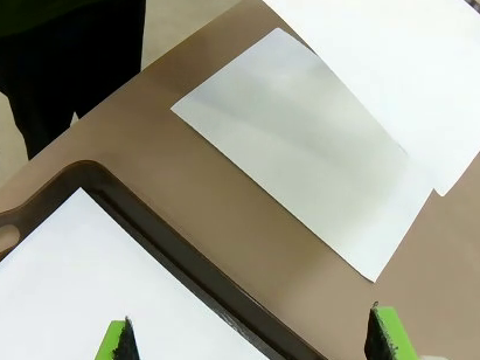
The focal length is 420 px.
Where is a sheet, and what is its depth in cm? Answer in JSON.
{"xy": [275, 110], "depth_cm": 49.5}
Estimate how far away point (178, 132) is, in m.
0.458
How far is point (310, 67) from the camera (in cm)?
53.6
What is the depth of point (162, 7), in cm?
171.6
